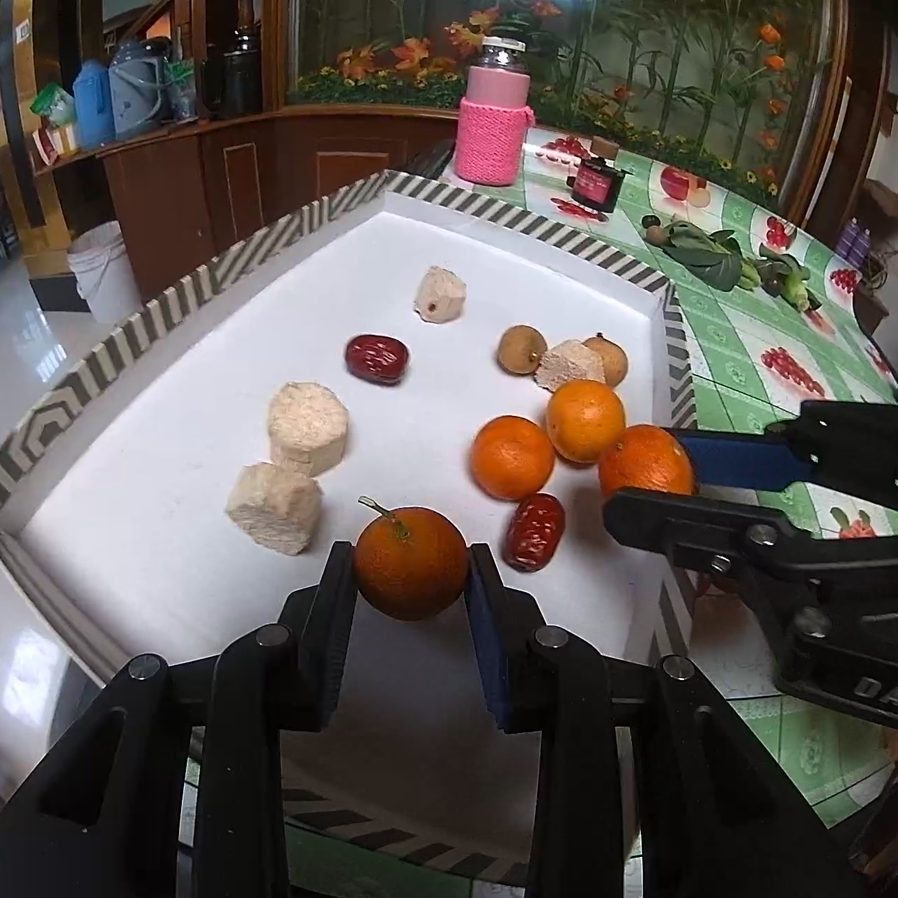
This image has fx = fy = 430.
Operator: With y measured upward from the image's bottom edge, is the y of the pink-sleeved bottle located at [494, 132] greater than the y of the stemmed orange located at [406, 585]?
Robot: yes
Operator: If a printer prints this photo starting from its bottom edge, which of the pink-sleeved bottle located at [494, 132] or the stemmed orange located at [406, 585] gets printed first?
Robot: the stemmed orange
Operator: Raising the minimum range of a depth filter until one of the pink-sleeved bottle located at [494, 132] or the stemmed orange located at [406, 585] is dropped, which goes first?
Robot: the stemmed orange
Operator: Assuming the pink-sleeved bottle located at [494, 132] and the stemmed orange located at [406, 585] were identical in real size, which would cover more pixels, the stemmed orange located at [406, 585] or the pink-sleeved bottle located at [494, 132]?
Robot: the stemmed orange
